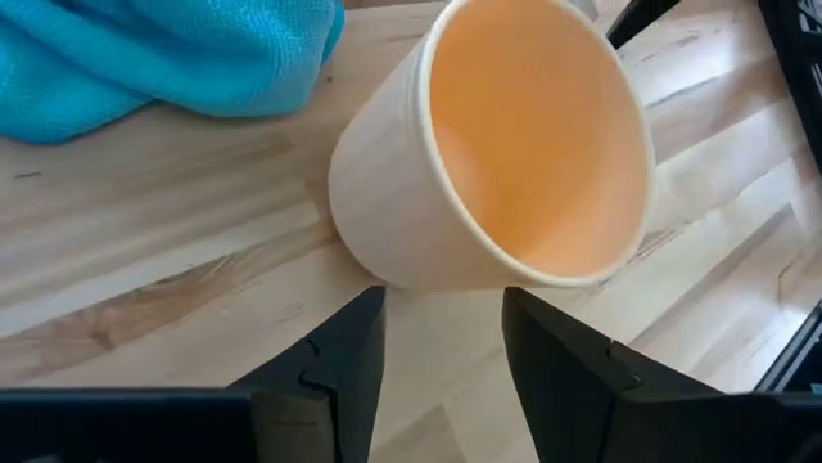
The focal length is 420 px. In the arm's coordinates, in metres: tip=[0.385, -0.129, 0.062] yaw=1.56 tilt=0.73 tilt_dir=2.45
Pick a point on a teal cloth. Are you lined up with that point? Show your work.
Teal cloth: pixel (153, 58)
Going straight down, the gripper lands at: (351, 310)
Offset right in the image ≈ -0.078 m
Offset up in the image ≈ 0.077 m
Image right, in the arm's axes = (cos(yaw), sin(yaw)) = (cos(1.56), sin(1.56)) = (0.011, 1.000)
Image up, in the arm's axes = (-sin(yaw), cos(yaw)) = (-1.000, 0.011)
Move = offset right · image right + offset up · image up = -0.078 · (0.011, 1.000) + 0.077 · (-1.000, 0.011) = (-0.078, -0.077) m
New position = tip + move = (0.385, -0.129) + (-0.078, -0.077) = (0.307, -0.206) m
Distance to move = √((-0.078)² + (-0.077)²) = 0.110 m
Lined up (within 0.02 m)? 0.110 ≥ 0.02, so no
